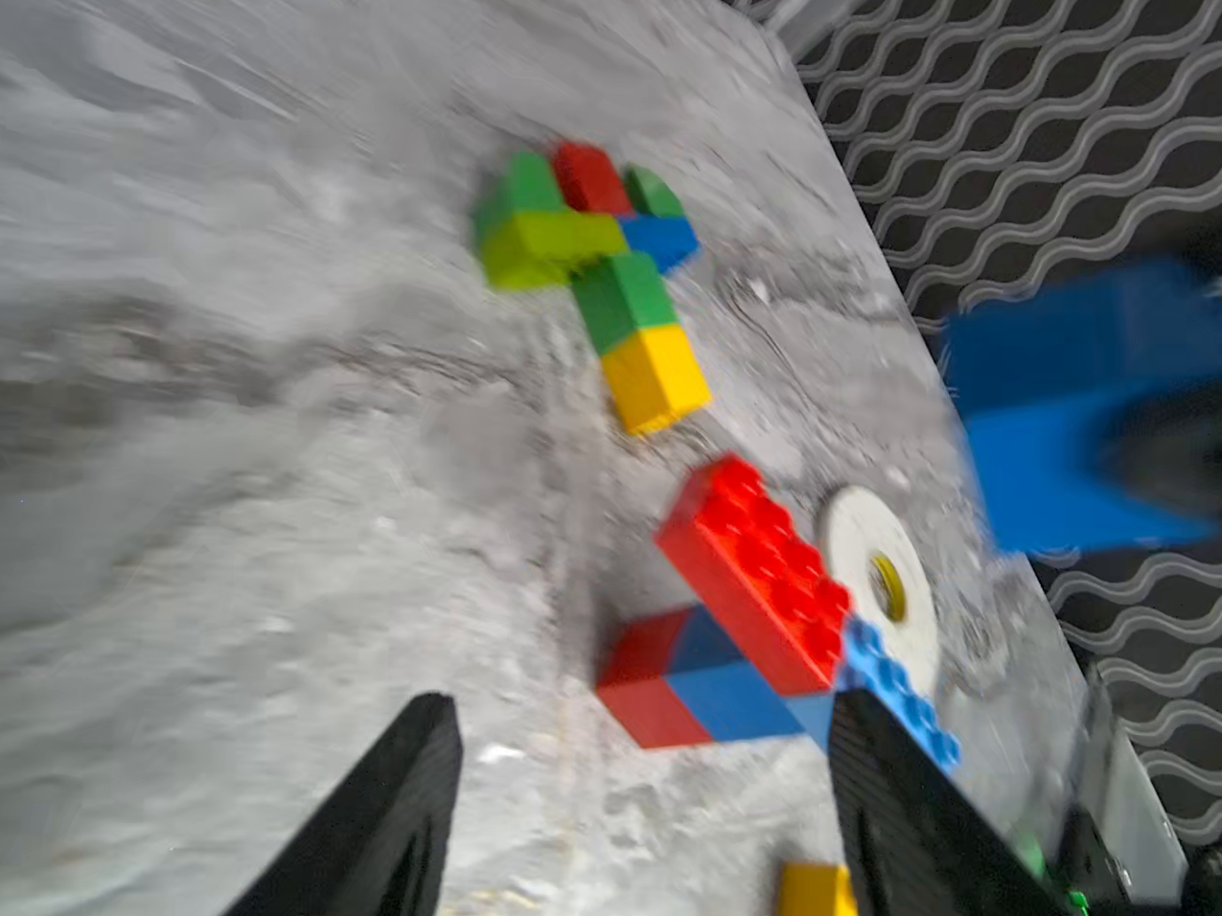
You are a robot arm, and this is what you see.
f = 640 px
**Question:** How wide is the small green brick @ (623, 299), for grasping purposes (cm)?
**Answer:** It's about 4.2 cm across.

**Question:** Please compute the straight-line distance between the blue brick @ (712, 678) and the small green brick @ (623, 299). Give it in cm.
**Answer:** 15.8 cm

**Question:** i need the depth for the small green brick @ (623, 299)
Give it in cm.
**Answer:** 30.1 cm from the camera.

**Question:** From where this photo was taken, how far away is the blue brick @ (712, 678) (cm)?
**Answer:** Maybe 20.9 cm.

